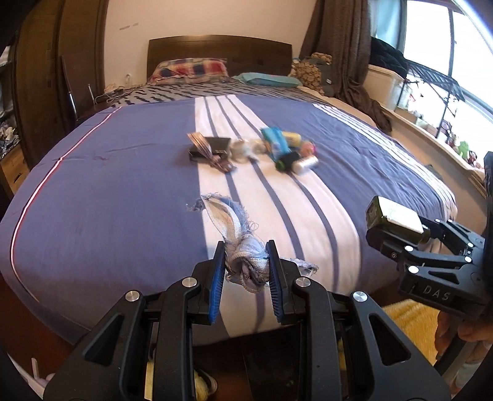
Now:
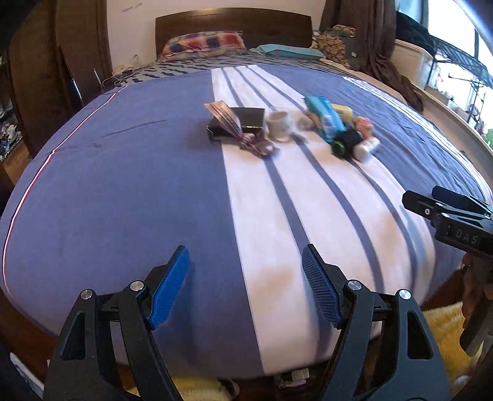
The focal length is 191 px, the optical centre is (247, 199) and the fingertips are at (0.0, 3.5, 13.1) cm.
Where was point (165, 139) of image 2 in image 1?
[156, 159]
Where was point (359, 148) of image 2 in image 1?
[296, 164]
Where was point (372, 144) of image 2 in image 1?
[309, 161]
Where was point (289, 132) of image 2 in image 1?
[245, 155]
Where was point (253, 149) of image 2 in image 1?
[218, 167]
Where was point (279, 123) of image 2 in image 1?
[238, 149]
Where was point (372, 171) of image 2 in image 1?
[305, 181]
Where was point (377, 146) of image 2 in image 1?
[315, 163]
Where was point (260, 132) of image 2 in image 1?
[225, 155]
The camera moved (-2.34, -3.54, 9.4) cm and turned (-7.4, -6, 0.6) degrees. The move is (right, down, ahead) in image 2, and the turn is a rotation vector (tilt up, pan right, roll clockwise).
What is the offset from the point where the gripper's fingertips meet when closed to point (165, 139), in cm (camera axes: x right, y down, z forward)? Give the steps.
In image 1: (156, 159)
Lens distortion: too large to triangulate
Depth by eye ~ 24.7 cm
Right of the camera ~ -11.8 cm
Down from the camera ~ -8.6 cm
Offset = (right, down, depth) - fingertips = (-11.8, -8.6, 24.7) - (0.0, 3.5, 13.1) = (-11.8, -12.1, 11.6) cm
Would closing now pinch that exact spot? no
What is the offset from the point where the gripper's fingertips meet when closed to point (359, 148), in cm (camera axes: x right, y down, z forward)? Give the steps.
In image 1: (296, 164)
Lens distortion: too large to triangulate
Depth by eye ~ 20.1 cm
Right of the camera ~ 14.0 cm
Down from the camera ~ -6.3 cm
Offset = (right, down, depth) - fingertips = (14.0, -6.3, 20.1) - (0.0, 3.5, 13.1) = (14.0, -9.8, 7.0) cm
Would closing now pinch that exact spot? no
